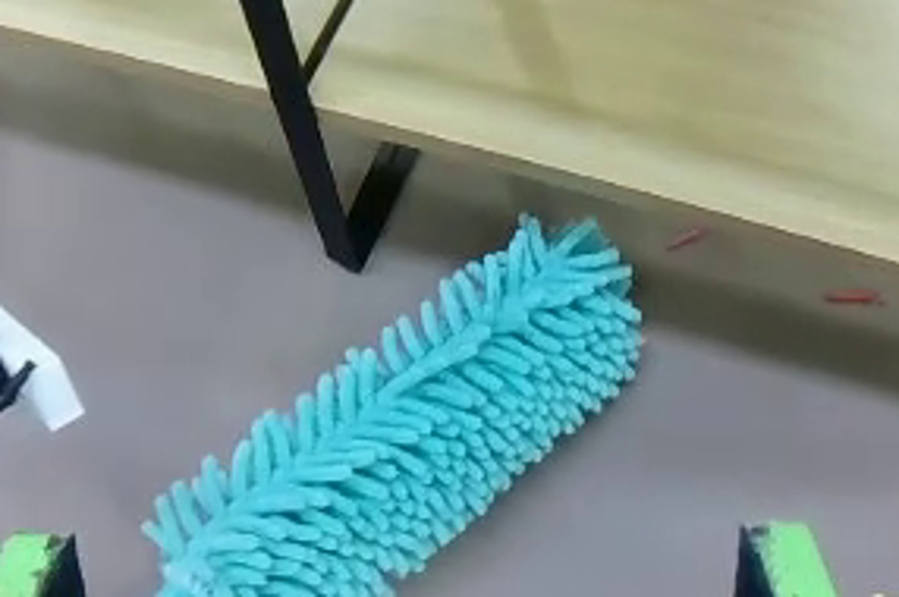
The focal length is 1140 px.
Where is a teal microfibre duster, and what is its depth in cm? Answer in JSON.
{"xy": [287, 542], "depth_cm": 46.9}
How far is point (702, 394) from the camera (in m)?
0.60
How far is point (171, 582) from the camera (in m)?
0.46
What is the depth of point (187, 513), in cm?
47.1
